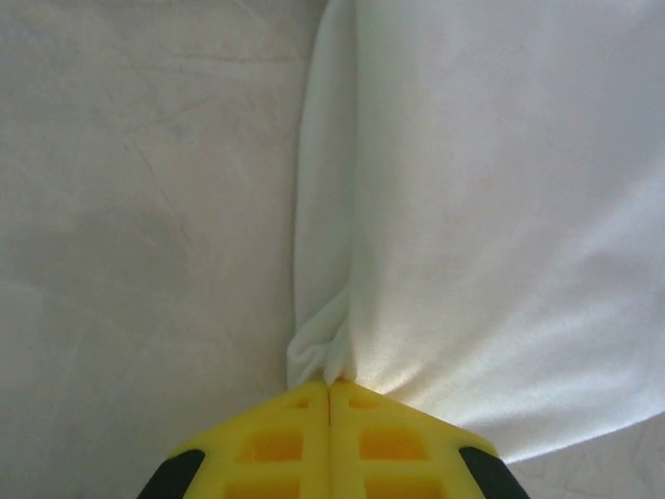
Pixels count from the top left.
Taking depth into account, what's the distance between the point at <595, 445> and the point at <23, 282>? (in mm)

186 mm

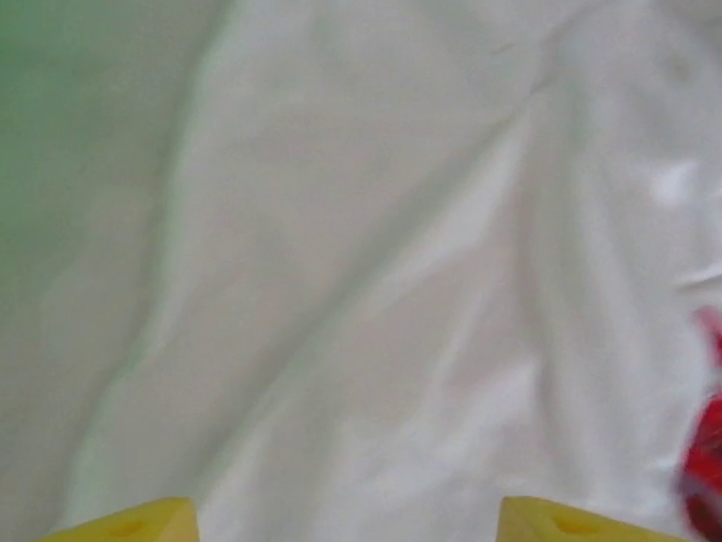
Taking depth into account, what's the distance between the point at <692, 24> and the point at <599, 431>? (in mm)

197 mm

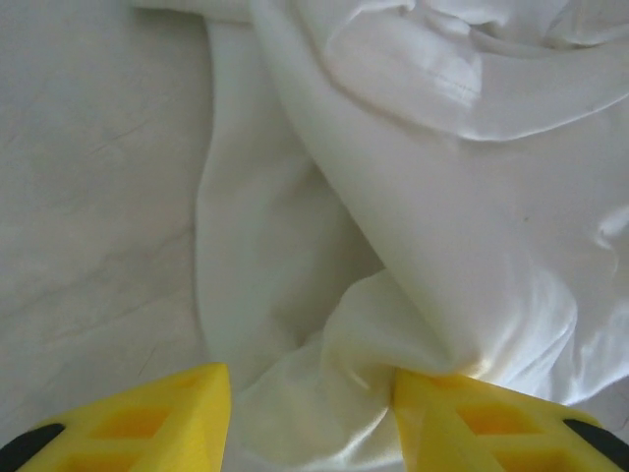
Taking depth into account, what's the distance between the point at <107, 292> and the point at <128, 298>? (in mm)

6 mm

